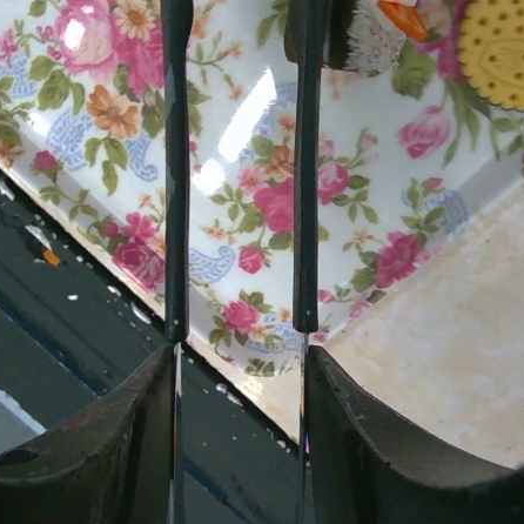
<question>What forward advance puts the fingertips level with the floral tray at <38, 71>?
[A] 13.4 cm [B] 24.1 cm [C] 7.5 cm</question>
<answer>A</answer>
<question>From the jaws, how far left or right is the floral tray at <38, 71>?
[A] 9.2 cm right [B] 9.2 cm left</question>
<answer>B</answer>
